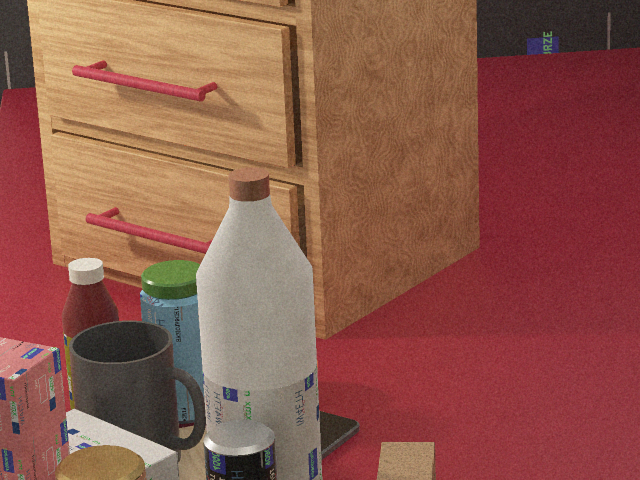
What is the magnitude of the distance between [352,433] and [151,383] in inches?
7.64

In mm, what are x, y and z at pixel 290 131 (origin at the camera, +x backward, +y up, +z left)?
(-1887, 102, 28)

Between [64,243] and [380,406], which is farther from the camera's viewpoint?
[64,243]

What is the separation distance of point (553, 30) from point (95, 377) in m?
1.292

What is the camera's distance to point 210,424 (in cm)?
154.4

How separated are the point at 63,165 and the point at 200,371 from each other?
0.393 m

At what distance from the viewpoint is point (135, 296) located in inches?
81.54

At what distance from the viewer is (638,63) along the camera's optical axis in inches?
107.85

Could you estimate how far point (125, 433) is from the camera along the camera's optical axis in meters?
1.627

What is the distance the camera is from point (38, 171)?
2.436m

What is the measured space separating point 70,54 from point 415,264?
1.341 feet

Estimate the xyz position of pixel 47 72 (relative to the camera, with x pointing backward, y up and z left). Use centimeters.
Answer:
(-205.3, 17.1, 27.8)

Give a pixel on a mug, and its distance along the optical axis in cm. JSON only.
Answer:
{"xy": [134, 384], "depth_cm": 167.1}

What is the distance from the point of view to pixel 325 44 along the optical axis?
1.859 metres

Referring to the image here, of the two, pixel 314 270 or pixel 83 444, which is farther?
pixel 314 270

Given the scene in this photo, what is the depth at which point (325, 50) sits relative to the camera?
186.1cm

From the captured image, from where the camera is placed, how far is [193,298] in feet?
5.771

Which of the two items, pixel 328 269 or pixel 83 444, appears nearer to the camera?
pixel 83 444
